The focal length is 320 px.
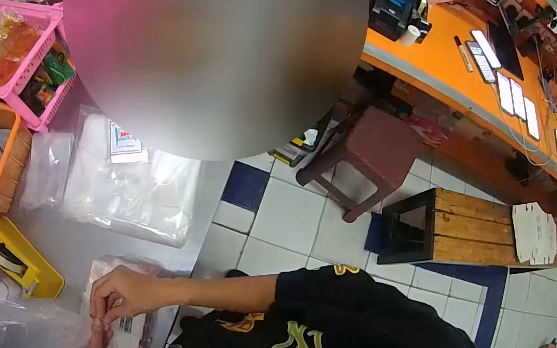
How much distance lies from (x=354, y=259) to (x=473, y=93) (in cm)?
94.0

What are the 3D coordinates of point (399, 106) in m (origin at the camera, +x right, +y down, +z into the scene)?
(0.509, -0.276, 1.244)

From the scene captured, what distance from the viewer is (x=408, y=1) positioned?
0.792 m

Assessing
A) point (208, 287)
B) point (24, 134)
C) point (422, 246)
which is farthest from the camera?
point (422, 246)

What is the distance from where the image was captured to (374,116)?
1.209m

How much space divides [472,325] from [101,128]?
2.072 metres

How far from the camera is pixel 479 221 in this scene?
1.155 metres

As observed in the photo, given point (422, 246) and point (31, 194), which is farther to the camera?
point (422, 246)

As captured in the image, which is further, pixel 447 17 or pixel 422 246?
pixel 422 246

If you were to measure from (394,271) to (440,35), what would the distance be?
1.117 metres

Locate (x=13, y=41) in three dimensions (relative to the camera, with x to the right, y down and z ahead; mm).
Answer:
(-511, -259, 418)

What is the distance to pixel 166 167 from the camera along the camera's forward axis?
0.562 m

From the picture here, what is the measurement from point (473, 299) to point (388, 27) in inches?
64.46

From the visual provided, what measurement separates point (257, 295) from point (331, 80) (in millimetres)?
1014

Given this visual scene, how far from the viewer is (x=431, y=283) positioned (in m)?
1.528

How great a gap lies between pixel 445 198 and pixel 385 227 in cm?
44.4

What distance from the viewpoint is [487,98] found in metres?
0.845

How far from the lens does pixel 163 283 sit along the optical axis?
0.402 m

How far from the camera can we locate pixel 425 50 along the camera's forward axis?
82.6 cm

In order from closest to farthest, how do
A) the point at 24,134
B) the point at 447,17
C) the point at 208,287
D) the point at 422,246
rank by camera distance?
the point at 208,287
the point at 24,134
the point at 447,17
the point at 422,246

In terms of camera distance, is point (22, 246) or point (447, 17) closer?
point (22, 246)

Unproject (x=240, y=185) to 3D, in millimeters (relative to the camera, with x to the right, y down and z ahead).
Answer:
(-181, 54, 1520)

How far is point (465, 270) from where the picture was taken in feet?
5.229
